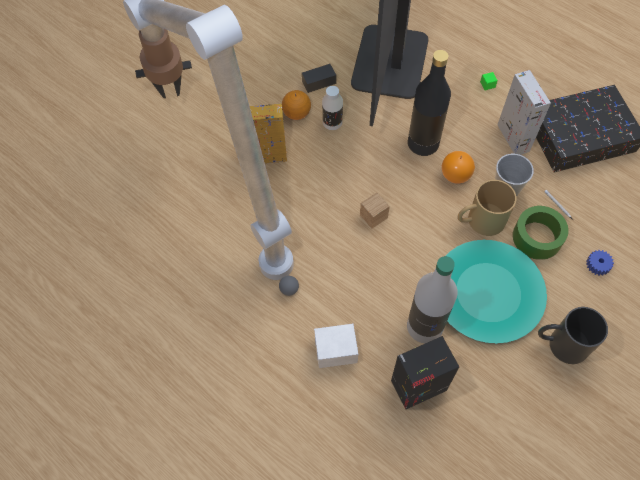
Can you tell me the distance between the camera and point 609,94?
1676 mm

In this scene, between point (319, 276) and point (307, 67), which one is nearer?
point (319, 276)

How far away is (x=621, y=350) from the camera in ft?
4.756

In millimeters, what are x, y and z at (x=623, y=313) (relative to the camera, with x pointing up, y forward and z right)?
(-154, 1486, 636)

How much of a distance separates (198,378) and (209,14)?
2.438 feet

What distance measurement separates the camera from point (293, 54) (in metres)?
1.824

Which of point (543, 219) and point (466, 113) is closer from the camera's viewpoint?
point (543, 219)

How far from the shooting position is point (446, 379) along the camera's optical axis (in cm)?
131.8

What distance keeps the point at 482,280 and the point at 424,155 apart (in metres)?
0.339

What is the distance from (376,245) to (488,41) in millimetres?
666

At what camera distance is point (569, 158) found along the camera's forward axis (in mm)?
1607

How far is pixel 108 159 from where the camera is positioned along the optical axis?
1682 millimetres

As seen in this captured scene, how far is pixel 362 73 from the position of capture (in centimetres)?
177.9

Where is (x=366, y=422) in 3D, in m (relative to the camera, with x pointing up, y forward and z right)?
(-0.357, 1.389, 0.091)

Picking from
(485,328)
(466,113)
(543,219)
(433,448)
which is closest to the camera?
(433,448)

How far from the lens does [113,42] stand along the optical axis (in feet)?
6.072

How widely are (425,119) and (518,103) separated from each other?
214 millimetres

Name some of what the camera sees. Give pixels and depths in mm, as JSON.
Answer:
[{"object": "box", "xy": [523, 112], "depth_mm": 1565}, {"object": "ball", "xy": [288, 285], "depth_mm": 1481}]
